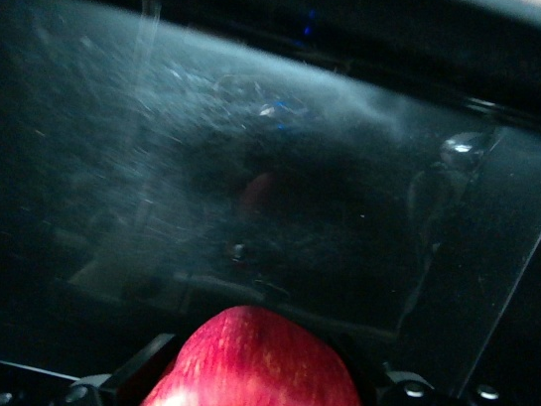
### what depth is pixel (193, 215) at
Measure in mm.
about 202 mm

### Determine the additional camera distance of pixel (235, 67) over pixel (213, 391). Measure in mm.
about 74 mm

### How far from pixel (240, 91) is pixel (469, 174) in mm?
about 119 mm

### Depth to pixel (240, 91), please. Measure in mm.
about 180 mm

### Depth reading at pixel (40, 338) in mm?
about 233 mm

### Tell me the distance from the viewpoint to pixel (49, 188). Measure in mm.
about 201 mm

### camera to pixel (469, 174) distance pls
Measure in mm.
about 188 mm

